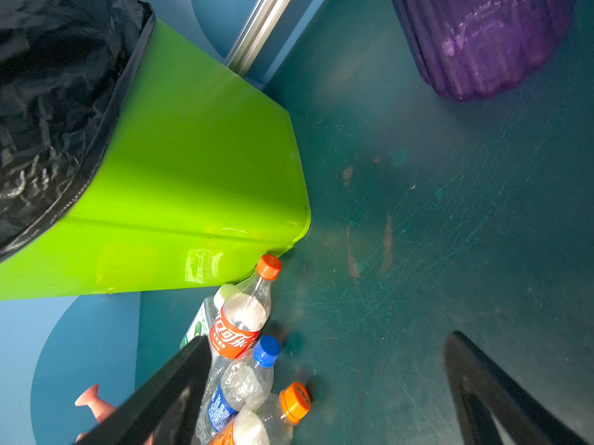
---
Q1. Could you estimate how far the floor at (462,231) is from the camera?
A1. Looking through the camera, the floor at (462,231) is about 0.195 m away.

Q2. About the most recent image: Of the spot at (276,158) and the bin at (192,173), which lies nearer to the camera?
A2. In the depth comparison of the spot at (276,158) and the bin at (192,173), the closer one is the bin at (192,173).

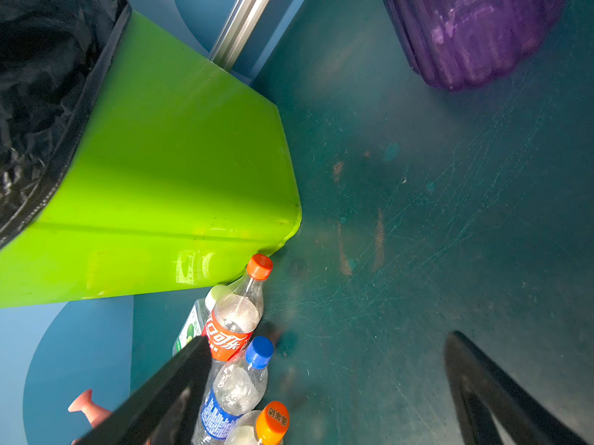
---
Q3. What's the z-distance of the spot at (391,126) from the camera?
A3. In camera coordinates, the spot at (391,126) has a depth of 0.243 m.

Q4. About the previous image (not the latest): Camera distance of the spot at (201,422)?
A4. The z-distance from the camera to the spot at (201,422) is 0.351 m.

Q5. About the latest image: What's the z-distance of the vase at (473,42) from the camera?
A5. From the lens, the vase at (473,42) is about 0.143 m away.

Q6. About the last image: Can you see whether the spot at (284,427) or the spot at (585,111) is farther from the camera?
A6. Of the spot at (284,427) and the spot at (585,111), the more remote from the camera is the spot at (284,427).

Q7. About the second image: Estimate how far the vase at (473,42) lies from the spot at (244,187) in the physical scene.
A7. The Euclidean distance from the spot at (244,187) to the vase at (473,42) measures 0.225 m.

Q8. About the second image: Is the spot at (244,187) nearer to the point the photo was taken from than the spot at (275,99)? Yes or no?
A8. Yes.

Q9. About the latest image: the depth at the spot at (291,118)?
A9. The depth of the spot at (291,118) is 0.371 m.

